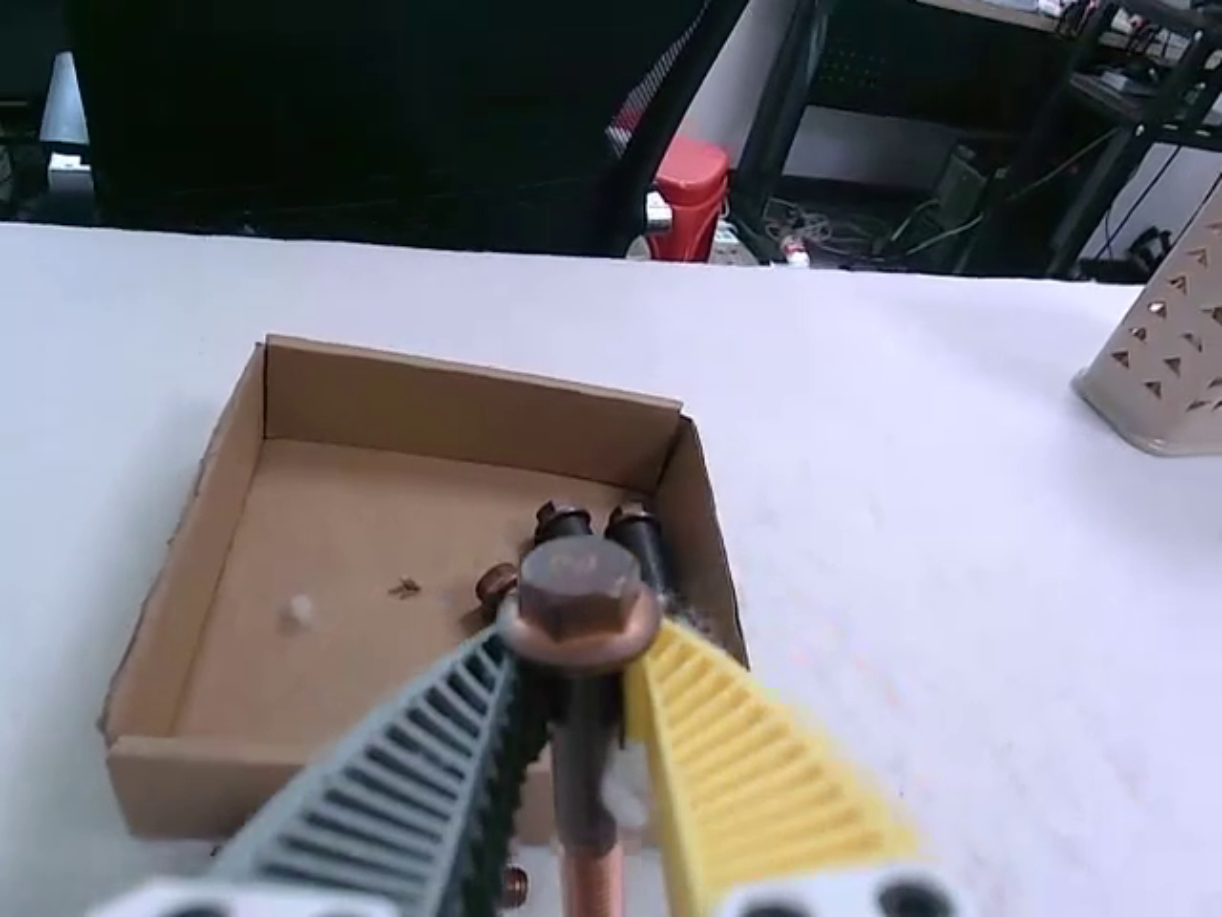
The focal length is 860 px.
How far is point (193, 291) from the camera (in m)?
0.40
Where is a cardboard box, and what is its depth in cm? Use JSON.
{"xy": [363, 469], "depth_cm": 34.5}
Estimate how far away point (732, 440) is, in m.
0.40
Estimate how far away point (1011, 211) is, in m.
2.02
